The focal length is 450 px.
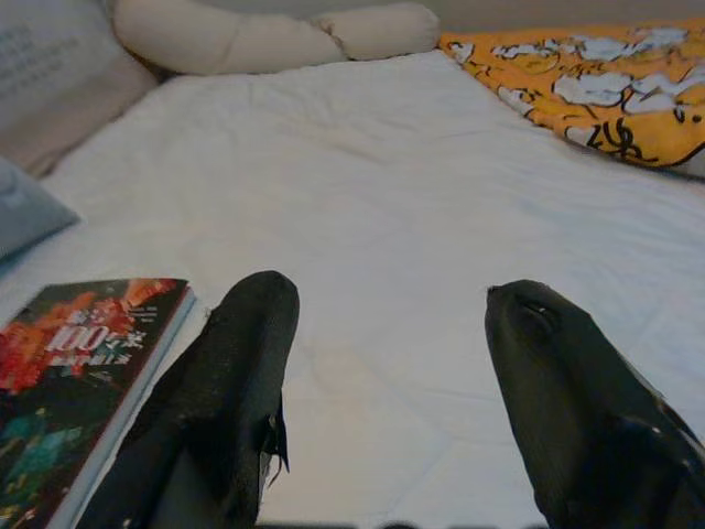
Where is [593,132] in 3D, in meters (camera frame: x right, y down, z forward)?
(0.286, -0.157, 0.540)

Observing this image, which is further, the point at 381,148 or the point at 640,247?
the point at 381,148

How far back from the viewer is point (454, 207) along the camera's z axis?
0.456 meters

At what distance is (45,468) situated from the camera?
0.795ft

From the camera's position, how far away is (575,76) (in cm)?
75.6

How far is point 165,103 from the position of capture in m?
0.826

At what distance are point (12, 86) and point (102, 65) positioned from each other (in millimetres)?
231

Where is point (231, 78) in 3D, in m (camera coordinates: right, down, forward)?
(-0.259, -0.375, 0.910)

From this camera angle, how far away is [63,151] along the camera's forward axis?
2.233 ft

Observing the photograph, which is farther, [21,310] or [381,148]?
[381,148]

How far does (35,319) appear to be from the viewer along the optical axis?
341mm

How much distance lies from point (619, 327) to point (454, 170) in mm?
269

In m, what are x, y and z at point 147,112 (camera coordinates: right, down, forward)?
(-0.379, -0.267, 0.794)

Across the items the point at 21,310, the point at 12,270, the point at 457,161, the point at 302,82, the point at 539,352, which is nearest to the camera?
the point at 539,352

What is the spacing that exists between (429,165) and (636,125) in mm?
238

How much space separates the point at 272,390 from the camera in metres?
0.078

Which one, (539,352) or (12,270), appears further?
(12,270)

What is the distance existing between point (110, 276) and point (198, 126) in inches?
16.12

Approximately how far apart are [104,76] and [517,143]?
30.99 inches

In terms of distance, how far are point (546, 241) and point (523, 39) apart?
2.612 ft

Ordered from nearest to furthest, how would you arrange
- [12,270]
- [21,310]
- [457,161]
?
[21,310]
[12,270]
[457,161]

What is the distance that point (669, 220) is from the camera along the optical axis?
1.355 ft

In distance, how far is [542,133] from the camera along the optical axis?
57.8cm
